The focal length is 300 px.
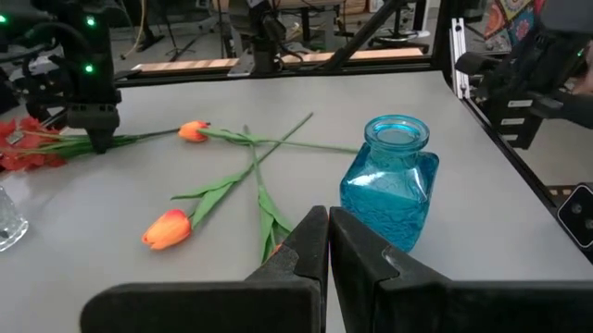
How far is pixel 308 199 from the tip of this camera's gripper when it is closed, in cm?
24.4

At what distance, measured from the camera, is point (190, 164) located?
0.429m

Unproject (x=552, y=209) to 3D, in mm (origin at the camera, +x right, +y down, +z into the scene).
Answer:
(265, 42, 310)

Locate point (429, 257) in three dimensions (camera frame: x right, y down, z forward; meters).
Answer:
(0.121, 0.082, 0.278)

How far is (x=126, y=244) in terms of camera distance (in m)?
0.320

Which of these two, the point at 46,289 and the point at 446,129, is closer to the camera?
the point at 46,289

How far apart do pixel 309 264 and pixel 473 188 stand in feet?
1.129

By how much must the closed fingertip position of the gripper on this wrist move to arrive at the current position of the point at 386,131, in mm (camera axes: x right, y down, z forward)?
(55, -47, 114)

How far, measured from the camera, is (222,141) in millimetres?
468

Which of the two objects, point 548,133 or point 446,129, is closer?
point 446,129

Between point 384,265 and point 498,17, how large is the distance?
4171mm

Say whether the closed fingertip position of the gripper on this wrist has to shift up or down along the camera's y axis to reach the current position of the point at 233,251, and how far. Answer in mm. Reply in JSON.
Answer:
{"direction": "down", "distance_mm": 64}

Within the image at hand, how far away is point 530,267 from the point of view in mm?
262

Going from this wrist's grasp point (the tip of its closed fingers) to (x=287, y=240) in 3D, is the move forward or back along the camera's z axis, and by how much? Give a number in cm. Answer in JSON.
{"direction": "back", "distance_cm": 3.2}

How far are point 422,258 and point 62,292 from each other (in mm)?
341

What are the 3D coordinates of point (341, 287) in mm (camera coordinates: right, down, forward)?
(12, 34, 85)

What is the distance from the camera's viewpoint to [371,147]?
23.3 cm

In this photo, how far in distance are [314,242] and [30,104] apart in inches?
30.21

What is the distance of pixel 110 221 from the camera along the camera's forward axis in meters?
0.350

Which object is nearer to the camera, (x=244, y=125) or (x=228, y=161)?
(x=228, y=161)

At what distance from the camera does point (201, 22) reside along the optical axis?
5.091 metres

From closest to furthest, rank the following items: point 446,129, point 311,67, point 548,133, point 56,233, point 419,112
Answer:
point 56,233 < point 446,129 < point 419,112 < point 311,67 < point 548,133

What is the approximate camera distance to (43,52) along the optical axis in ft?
1.208

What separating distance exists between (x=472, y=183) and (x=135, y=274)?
14.87 inches

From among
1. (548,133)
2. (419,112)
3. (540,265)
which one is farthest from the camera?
(548,133)

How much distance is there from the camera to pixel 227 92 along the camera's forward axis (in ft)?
2.032

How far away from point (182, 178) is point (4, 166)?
280 mm
